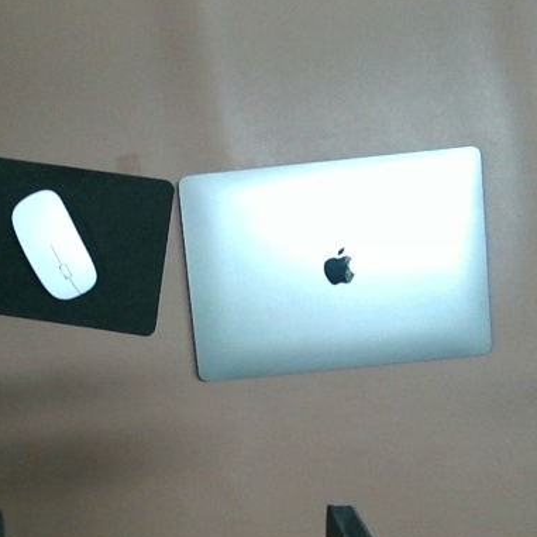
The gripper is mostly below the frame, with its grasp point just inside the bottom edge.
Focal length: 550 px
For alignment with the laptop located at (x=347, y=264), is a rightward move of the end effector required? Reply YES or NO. YES
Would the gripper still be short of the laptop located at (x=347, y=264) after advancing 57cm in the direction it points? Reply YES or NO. NO
